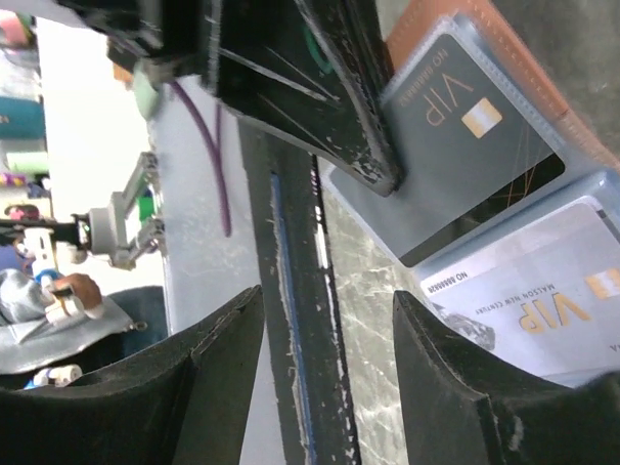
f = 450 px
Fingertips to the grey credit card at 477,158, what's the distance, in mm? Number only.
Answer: 68
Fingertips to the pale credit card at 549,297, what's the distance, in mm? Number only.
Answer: 77
